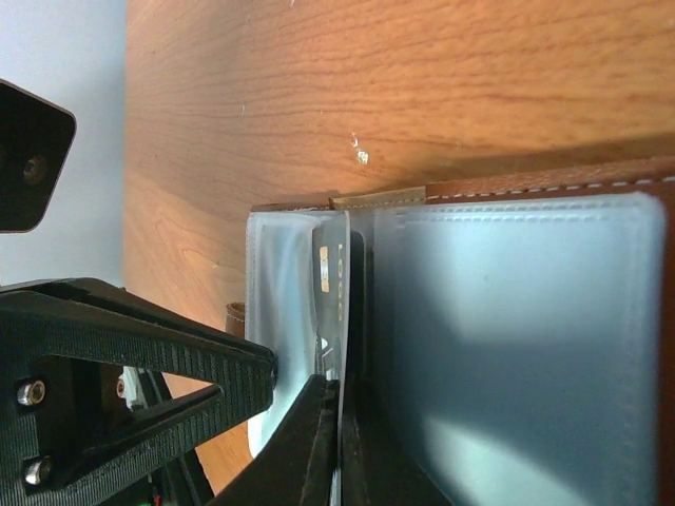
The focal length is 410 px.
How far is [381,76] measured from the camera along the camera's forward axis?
106 millimetres

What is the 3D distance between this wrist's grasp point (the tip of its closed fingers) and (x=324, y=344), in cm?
1.8

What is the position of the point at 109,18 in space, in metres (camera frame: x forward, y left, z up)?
(0.496, 0.277, 0.283)

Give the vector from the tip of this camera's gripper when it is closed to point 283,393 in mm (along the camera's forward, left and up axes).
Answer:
(38, 19, -14)

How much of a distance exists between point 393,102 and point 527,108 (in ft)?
0.121

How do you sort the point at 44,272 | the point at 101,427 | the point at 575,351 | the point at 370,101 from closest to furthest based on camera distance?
the point at 575,351 → the point at 370,101 → the point at 101,427 → the point at 44,272

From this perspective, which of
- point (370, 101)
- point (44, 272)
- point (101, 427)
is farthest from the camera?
point (44, 272)

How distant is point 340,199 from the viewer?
0.123m

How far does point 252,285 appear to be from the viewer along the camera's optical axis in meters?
0.149

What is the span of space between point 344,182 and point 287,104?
4.7 centimetres

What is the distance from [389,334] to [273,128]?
3.86 inches

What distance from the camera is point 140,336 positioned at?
0.115 metres

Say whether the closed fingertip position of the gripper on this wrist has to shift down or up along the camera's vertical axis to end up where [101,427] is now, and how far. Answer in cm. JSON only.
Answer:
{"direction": "down", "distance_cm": 2.4}

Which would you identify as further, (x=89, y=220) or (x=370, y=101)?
(x=89, y=220)

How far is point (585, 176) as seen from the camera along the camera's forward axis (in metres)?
0.066

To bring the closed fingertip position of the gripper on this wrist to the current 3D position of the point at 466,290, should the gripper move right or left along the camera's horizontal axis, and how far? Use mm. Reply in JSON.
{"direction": "right", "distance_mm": 22}

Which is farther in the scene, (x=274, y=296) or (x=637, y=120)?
(x=274, y=296)

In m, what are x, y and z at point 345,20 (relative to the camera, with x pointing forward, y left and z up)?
(0.118, -0.002, 0.066)

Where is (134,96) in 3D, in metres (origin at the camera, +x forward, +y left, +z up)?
(0.417, 0.207, 0.158)

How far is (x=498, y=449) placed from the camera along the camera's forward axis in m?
0.072

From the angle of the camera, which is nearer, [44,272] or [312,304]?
[312,304]

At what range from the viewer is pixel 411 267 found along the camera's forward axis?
0.089 metres

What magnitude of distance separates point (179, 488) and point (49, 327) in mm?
245

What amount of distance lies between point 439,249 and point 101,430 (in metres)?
0.122

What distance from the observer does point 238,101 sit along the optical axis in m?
0.186

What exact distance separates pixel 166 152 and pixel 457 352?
289mm

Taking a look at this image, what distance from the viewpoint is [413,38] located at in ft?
0.316
